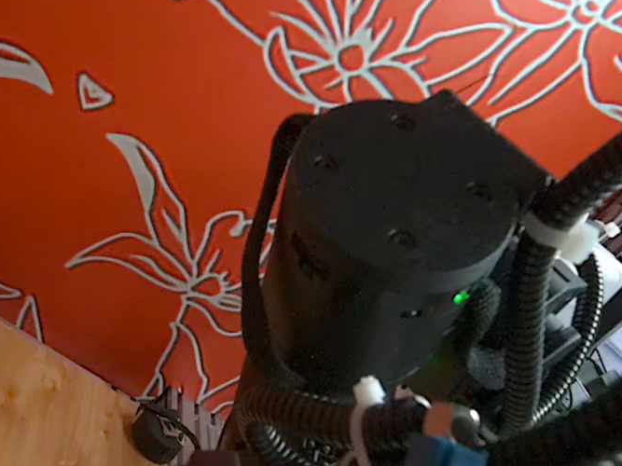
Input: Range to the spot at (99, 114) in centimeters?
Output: ~69.0 centimetres.
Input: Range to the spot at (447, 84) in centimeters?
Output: ~75.7 centimetres.
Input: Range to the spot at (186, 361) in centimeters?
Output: ~82.9 centimetres.
